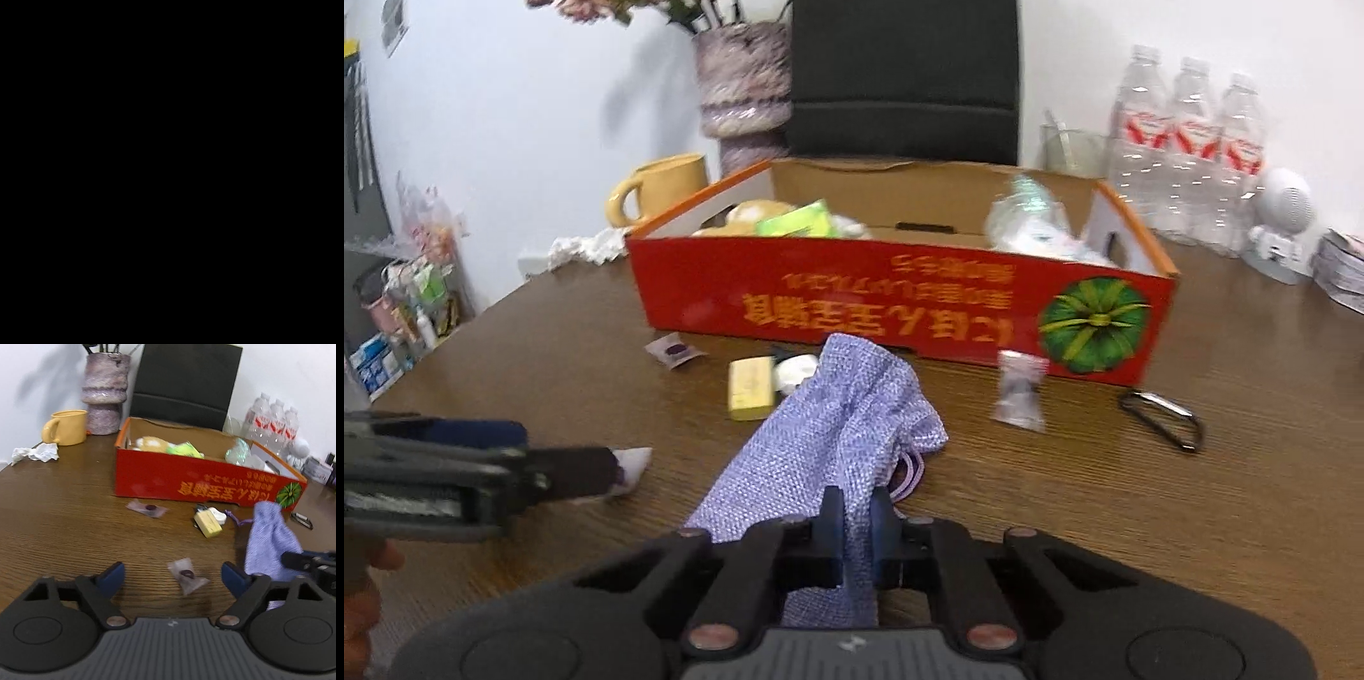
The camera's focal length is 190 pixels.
Does the camera see the yellow block @ 208,523 at a greater distance than the yellow mug @ 67,427? True or false?
Answer: False.
I wonder if the red cardboard box @ 200,478 is further away from the camera than the black paper bag @ 185,385. True or false?
Answer: False.
Which is nearest the camera out of the purple woven pouch @ 267,535 and the purple vase @ 105,395? Answer in a sentence.
Answer: The purple woven pouch is closest.
